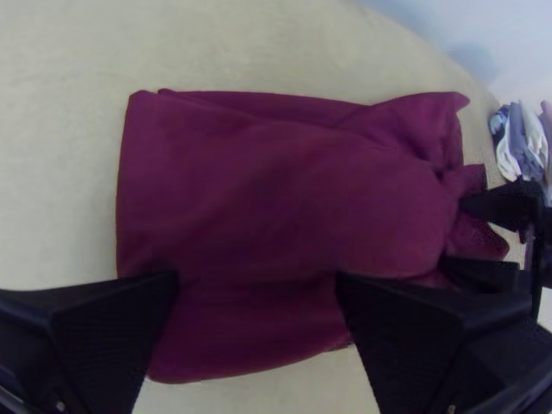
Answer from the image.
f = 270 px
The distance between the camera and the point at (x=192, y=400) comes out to 12.0 centimeters.
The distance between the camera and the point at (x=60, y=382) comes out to 3.1 centimeters.
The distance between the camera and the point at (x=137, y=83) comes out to 13.1 centimeters.
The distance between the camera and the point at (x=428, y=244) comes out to 17.9 centimeters.
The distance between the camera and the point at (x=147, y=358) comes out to 7.4 centimeters.
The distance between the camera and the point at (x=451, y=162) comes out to 21.4 centimeters.
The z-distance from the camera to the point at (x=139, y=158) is 10.9 centimeters.
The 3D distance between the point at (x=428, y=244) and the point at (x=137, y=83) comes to 23.1 centimeters.
